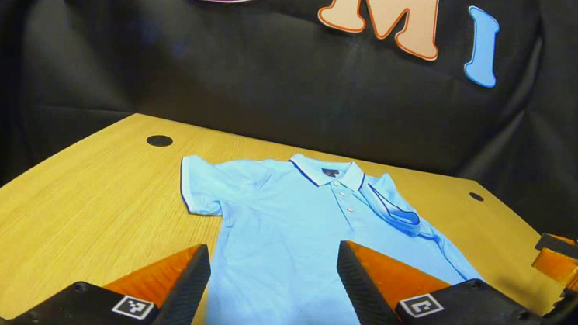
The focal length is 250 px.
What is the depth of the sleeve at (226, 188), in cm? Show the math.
Real size ≈ 11.2 cm
Opposite edges: (180, 183), (253, 191)
Size in the image = √((253 − 180)² + (191 − 183)²) = 73 px
Distance = focal length × real size ÷ size in the image = 250 × 11.2 ÷ 73 = 38.4 cm
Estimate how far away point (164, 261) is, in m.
0.112
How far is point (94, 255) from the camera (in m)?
0.175
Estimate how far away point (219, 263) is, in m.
0.220
